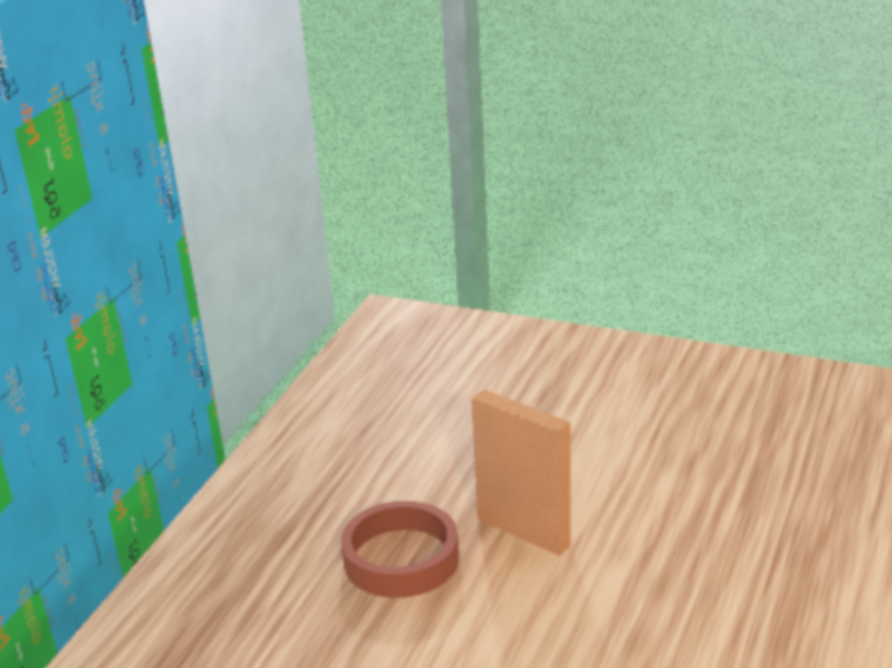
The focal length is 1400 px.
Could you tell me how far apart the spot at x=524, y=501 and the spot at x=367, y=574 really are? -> about 13.7 centimeters
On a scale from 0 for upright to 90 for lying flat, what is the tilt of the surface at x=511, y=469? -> about 0°
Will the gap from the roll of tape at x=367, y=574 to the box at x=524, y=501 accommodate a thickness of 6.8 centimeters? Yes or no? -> no
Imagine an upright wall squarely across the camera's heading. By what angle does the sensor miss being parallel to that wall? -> about 30°
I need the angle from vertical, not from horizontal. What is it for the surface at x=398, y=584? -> about 1°
